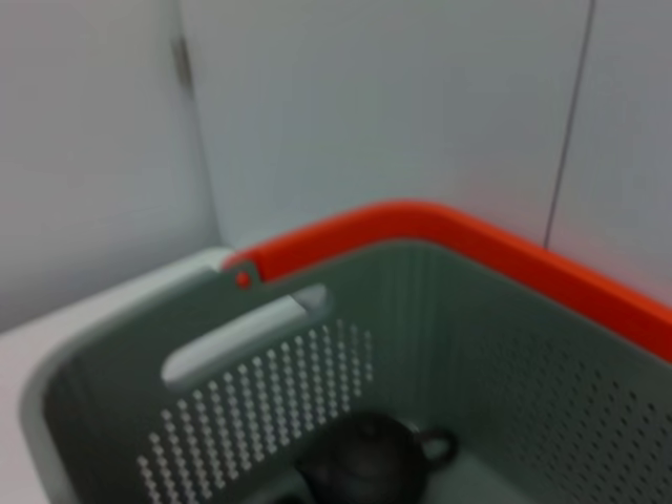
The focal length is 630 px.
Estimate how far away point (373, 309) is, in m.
0.426
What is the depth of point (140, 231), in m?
0.694
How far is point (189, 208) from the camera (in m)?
0.706
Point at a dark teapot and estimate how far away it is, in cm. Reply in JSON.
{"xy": [368, 461], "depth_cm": 40.3}
